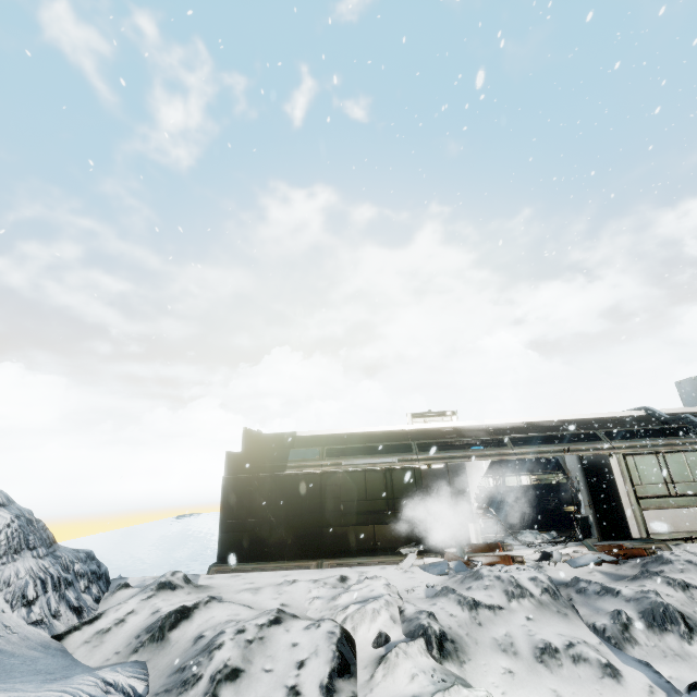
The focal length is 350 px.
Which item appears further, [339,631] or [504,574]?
[504,574]

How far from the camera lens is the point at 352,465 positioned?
511 inches

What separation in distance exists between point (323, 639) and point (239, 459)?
8337 millimetres

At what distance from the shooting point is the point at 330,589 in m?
8.89

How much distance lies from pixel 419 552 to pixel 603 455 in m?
7.48

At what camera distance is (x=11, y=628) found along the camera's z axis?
22.4 ft

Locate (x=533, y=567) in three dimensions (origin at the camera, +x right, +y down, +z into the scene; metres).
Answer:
(5.32, 6.33, 10.05)

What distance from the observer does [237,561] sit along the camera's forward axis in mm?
11586

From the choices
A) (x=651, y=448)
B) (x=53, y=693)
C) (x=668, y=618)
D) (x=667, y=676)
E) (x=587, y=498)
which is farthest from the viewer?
(x=651, y=448)

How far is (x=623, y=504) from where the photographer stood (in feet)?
39.1

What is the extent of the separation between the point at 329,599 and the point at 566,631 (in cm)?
500

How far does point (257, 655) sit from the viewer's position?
6.19m

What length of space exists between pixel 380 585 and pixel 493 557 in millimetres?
3998

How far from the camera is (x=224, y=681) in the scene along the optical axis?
570 cm

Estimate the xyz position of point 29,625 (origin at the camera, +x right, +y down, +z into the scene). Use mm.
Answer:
(-6498, 5654, 7109)

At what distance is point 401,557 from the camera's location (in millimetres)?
11031

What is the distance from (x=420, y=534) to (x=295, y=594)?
4.82 metres

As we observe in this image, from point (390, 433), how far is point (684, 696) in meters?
10.7

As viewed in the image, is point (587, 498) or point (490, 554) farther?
point (587, 498)

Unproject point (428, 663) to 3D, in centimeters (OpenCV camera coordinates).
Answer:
(139, 547, 605)

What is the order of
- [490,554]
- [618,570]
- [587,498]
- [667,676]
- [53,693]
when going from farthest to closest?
[587,498]
[490,554]
[618,570]
[667,676]
[53,693]

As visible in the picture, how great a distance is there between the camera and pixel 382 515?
12031 mm

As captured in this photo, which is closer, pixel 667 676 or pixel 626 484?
pixel 667 676
